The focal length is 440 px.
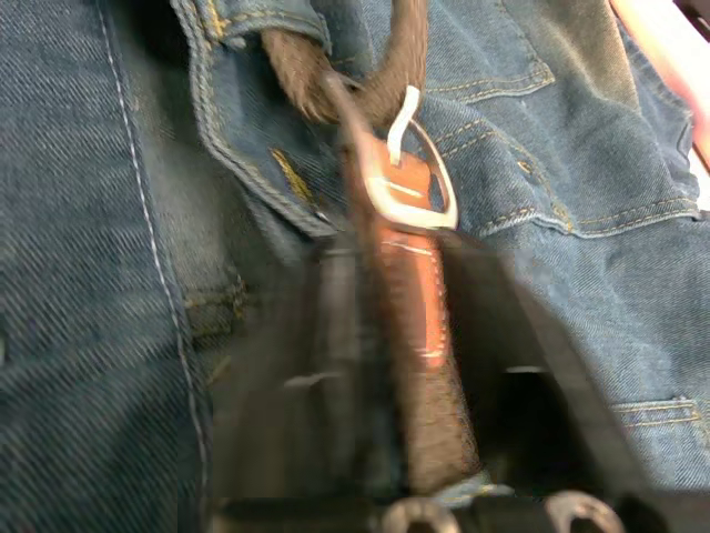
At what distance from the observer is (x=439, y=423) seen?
0.222 feet

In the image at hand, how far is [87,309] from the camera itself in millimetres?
91

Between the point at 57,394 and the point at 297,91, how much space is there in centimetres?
8.1

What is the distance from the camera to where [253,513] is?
0.171 ft

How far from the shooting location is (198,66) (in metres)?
0.108

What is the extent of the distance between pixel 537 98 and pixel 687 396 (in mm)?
166

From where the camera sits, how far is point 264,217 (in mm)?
110

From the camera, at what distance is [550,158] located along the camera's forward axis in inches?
8.88

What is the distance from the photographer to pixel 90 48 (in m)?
0.116

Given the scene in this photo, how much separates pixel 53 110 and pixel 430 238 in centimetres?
9.7

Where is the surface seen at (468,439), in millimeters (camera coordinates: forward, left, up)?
(68, -18, -28)

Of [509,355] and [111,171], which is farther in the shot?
[111,171]

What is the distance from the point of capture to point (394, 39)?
0.105 metres

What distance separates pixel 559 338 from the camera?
65mm

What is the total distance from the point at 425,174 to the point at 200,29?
0.217ft

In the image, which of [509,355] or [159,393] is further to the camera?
[159,393]

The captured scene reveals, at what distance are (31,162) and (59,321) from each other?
1.53 inches

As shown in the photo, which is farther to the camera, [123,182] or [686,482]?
[686,482]

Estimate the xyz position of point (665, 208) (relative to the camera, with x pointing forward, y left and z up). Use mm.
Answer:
(225, -160, 27)

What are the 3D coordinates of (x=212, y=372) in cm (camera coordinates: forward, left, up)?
(9.8, 3.2, -2.5)

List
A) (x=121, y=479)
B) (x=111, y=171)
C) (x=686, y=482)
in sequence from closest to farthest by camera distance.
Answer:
1. (x=121, y=479)
2. (x=111, y=171)
3. (x=686, y=482)

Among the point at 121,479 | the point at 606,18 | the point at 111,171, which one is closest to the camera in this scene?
the point at 121,479
